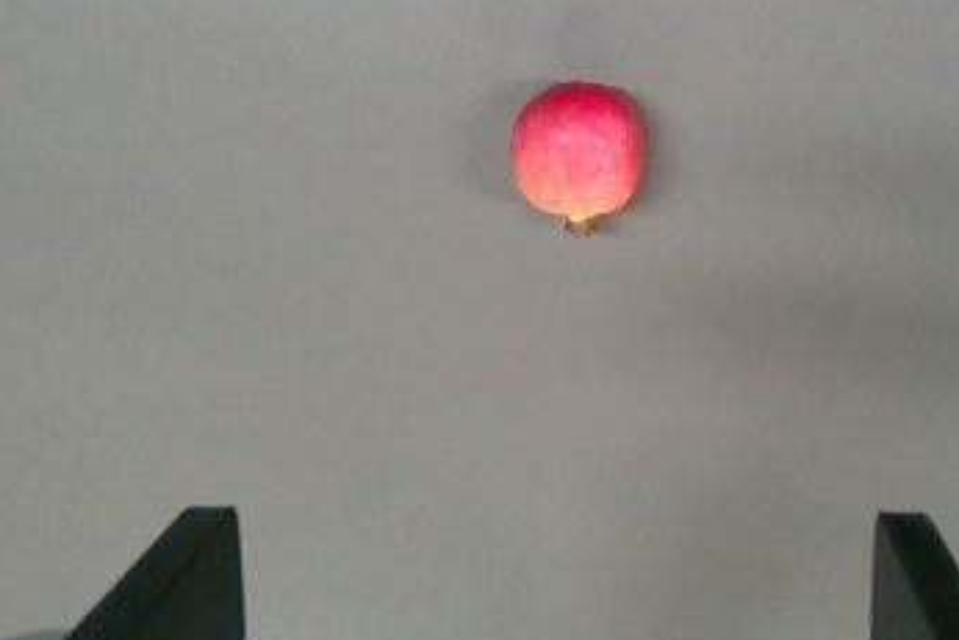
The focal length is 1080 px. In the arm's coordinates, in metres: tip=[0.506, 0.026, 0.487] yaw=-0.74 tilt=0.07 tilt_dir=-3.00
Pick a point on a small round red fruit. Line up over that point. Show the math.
Small round red fruit: at (575, 134)
Going straight down, the gripper lands at: (641, 159)
Gap right in the image ≈ -0.035 m
Gap up in the image ≈ 0.016 m
Image right, in the arm's axes = (cos(yaw), sin(yaw)) = (cos(-0.74), sin(-0.74)) = (0.738, -0.674)
Image up, in the arm's axes = (-sin(yaw), cos(yaw)) = (0.674, 0.738)
Move = gap right × image right + gap up × image up = -0.035 × (0.738, -0.674) + 0.016 × (0.674, 0.738) = (-0.015, 0.035) m
New position = tip + move = (0.506, 0.026) + (-0.015, 0.035) = (0.491, 0.061) m
Length of the move = √((-0.015)² + 0.035²) = 0.038 m
Lined up before the move (within 0.02 m)? 0.038 ≥ 0.02, so no
